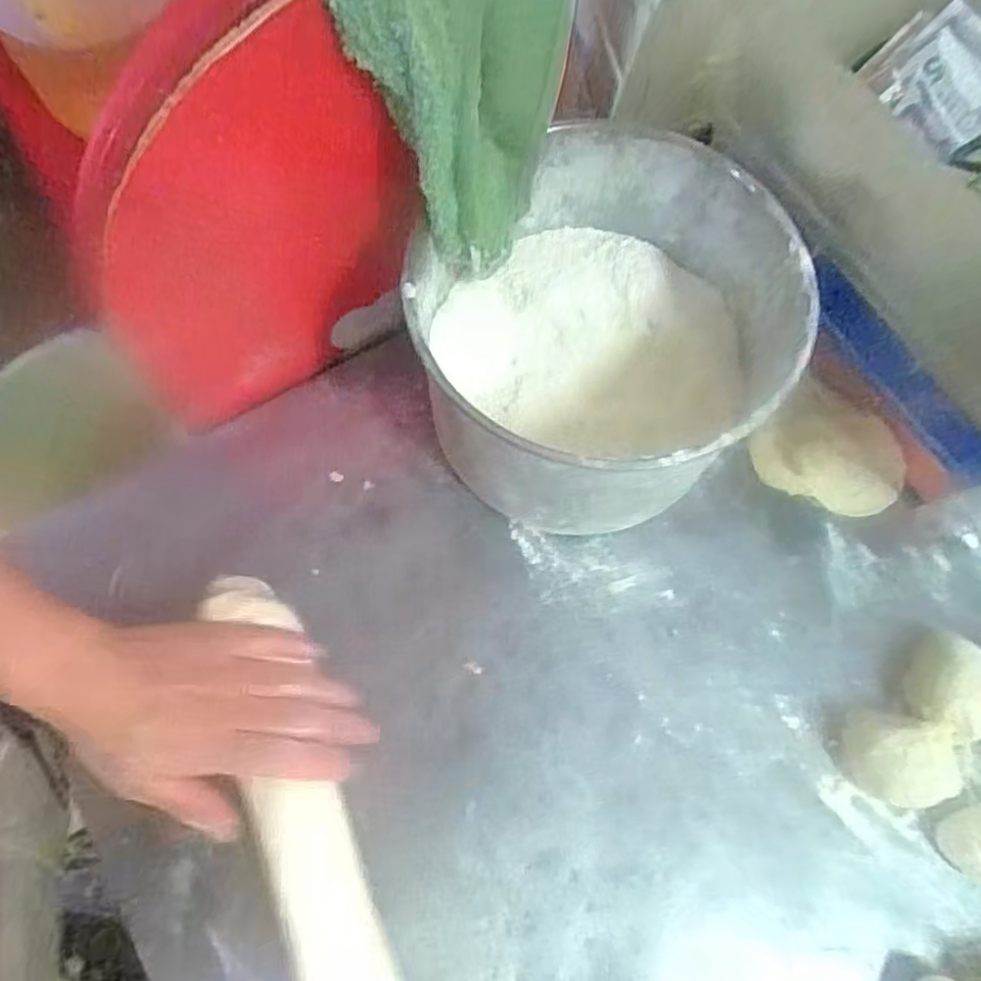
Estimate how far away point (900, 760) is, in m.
0.392
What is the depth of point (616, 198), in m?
0.366
